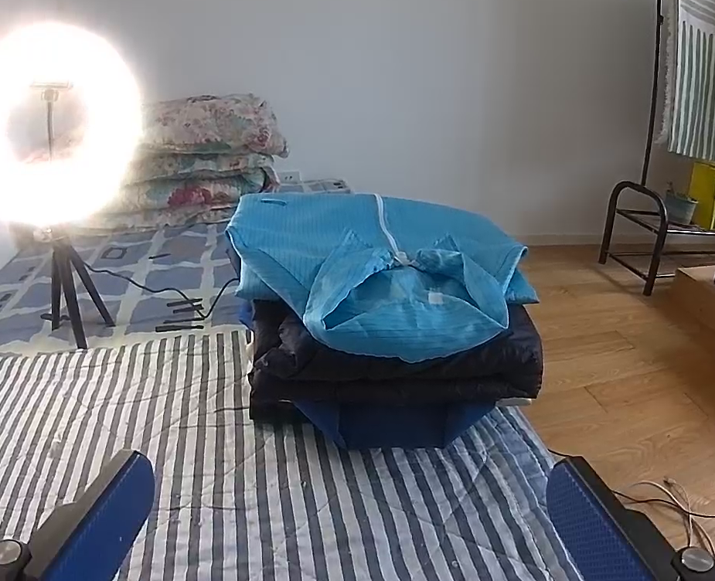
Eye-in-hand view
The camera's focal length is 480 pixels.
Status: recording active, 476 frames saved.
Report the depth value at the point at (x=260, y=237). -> 588 mm
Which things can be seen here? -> There is folded clothing, a striped bed cover, a ring light on a tripod, a pile of floral bedding, a dark metal rack, cables, and blue gripper fingers.
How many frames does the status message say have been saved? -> 476 frames
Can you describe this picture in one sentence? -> A light blue zip-up garment lies folded on a stack of dark clothing on a bed with a striped cover, with a glowing ring light on the left and two blue gripper fingers at the bottom corners.
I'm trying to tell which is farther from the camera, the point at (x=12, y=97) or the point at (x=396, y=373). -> the point at (x=12, y=97)
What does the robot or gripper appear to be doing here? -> Folding or stacking clothes
